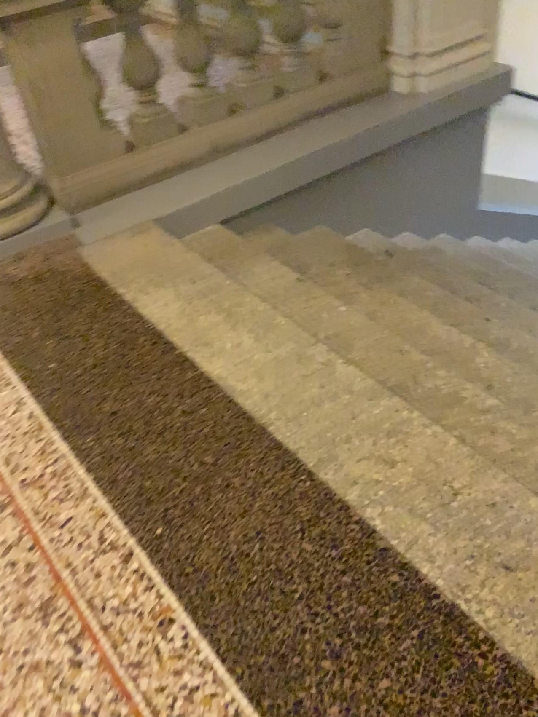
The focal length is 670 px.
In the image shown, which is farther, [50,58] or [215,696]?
[50,58]

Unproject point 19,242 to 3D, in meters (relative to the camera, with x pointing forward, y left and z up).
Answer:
(2.74, 1.02, 0.48)

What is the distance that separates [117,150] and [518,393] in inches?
80.3

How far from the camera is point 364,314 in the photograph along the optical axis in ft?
8.45

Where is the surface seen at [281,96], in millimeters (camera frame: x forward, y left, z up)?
(3432, -65, 1342)

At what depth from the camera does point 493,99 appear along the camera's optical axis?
3883 mm

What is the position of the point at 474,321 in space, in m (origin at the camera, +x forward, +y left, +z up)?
(2.80, -0.86, 0.16)

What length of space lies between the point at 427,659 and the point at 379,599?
0.16m

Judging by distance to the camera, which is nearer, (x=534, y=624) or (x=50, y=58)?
(x=534, y=624)

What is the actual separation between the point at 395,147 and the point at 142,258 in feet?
5.76

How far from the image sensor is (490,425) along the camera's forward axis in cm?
199

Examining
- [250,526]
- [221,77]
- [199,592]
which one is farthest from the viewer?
[221,77]

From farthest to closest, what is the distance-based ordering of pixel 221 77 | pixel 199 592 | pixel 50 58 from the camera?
pixel 221 77 > pixel 50 58 > pixel 199 592

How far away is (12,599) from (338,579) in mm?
741

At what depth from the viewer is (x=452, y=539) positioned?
1.53 metres

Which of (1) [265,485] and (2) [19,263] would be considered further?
(2) [19,263]

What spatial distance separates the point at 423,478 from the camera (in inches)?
66.0

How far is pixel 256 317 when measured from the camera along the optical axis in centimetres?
224

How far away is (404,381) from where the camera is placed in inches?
85.1

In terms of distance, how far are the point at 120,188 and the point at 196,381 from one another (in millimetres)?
1344

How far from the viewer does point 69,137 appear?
2.80 metres

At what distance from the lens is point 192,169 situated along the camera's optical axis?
320 cm

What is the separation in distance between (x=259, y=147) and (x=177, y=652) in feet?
8.40
